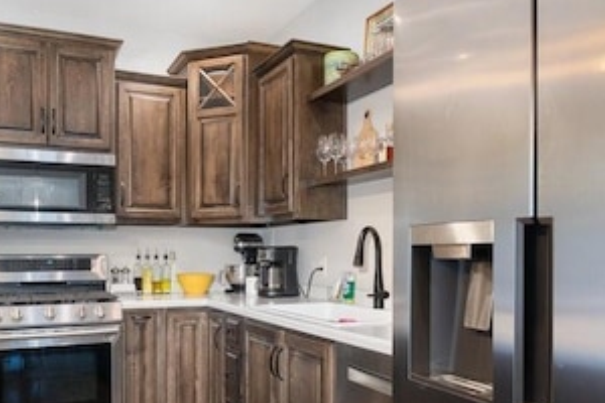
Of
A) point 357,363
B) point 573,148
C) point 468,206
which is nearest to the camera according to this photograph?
point 573,148

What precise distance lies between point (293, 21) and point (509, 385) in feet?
10.6

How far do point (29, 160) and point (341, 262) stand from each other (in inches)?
74.9

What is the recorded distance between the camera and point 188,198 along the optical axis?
3.72 meters

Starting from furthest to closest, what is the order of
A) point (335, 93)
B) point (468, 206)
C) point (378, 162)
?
point (335, 93) > point (378, 162) > point (468, 206)

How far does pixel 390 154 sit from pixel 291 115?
791 millimetres

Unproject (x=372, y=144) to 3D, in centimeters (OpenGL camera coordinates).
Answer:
(31, 26, -270)

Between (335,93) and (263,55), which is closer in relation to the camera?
(335,93)

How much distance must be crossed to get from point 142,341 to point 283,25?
7.48 feet

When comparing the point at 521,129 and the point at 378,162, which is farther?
the point at 378,162

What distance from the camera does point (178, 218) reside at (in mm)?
3731

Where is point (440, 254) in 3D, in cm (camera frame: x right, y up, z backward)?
(31, -12, -130)

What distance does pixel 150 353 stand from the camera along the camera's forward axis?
324cm

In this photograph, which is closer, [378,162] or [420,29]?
[420,29]

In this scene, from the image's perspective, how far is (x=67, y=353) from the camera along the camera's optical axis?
300cm

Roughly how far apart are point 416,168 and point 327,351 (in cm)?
101

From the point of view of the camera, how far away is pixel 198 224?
3801 mm

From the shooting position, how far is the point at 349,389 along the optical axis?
1.97 meters

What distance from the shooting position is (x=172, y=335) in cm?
331

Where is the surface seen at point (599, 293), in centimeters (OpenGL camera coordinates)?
(47, -15, -92)

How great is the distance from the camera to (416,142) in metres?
1.38

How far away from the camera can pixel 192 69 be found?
3.72 meters

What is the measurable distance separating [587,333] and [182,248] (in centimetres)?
337
